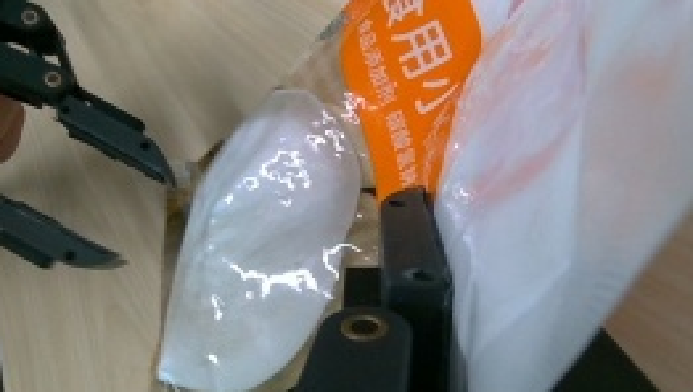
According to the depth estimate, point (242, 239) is 0.168 metres from the camera.
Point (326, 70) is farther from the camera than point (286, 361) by 0.034 metres.
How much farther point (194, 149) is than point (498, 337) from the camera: 0.183 metres.
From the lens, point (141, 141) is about 0.192 metres away.
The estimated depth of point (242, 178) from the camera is 0.176 metres.
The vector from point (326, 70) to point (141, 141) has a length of 0.069 metres.
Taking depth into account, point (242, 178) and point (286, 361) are 0.062 metres apart.
